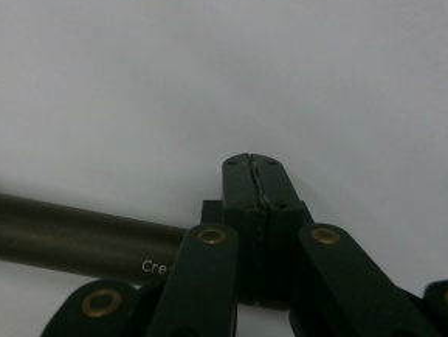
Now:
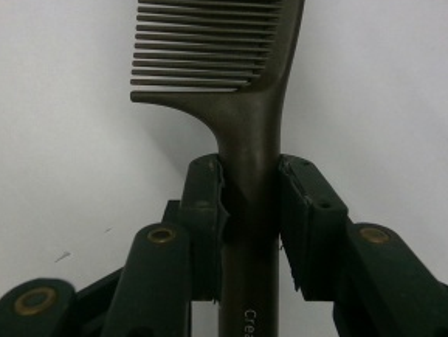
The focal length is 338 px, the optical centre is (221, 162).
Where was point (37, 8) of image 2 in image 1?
out of view
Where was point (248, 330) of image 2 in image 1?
moved
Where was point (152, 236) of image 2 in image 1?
on the gripper
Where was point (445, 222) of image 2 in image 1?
hidden
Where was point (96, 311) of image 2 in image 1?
on the gripper
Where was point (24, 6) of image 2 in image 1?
out of view
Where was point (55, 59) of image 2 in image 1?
out of view
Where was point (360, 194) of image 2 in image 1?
hidden
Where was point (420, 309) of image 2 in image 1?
on the gripper
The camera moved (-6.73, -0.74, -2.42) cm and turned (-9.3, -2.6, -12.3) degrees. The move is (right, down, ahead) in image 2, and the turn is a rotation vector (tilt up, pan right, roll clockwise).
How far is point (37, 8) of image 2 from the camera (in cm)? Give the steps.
Same point in image 1: out of view, so can't triangulate
Estimated depth ≈ 12.9 cm
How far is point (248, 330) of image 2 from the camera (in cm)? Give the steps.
Same point in image 1: it moved, so can't triangulate
Estimated depth ≈ 8.7 cm
